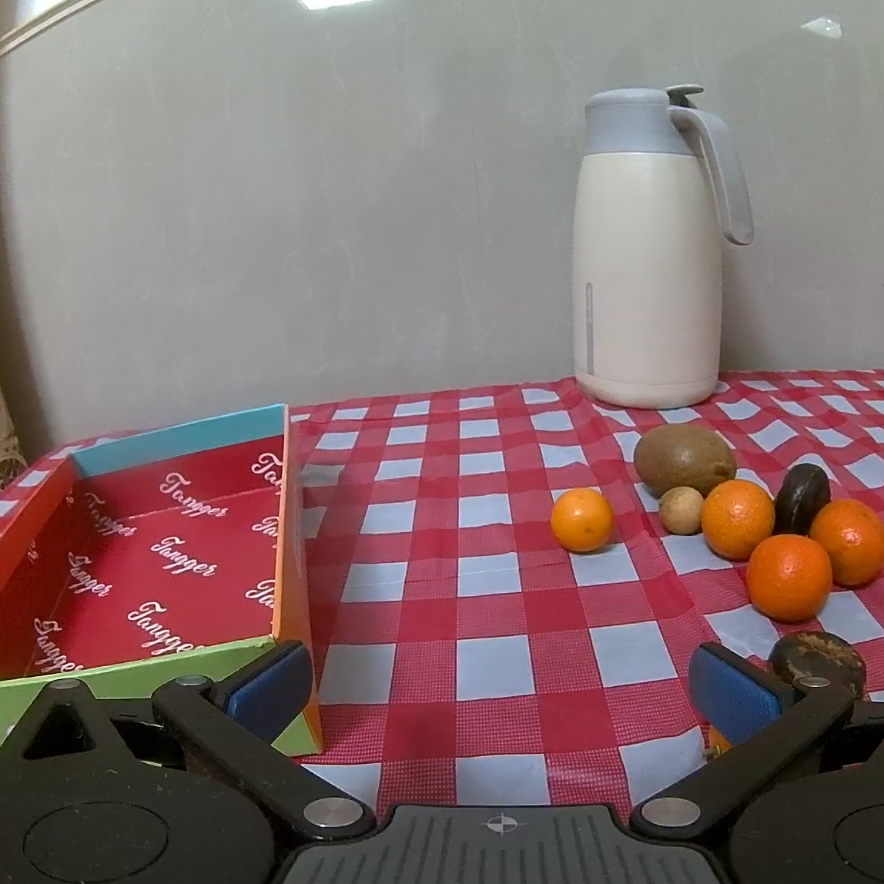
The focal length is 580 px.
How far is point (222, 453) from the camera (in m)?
0.337
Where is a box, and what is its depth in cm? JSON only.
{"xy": [154, 557], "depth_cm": 29.1}
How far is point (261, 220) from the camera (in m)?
0.471
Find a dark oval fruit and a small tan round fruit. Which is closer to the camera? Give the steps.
Dark oval fruit: at (804, 494), depth ≈ 25.0 cm
Small tan round fruit: at (680, 505), depth ≈ 28.0 cm
Compare the depths: 25.0 < 28.0
Closer to the camera: dark oval fruit
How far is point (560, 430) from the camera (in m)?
0.419
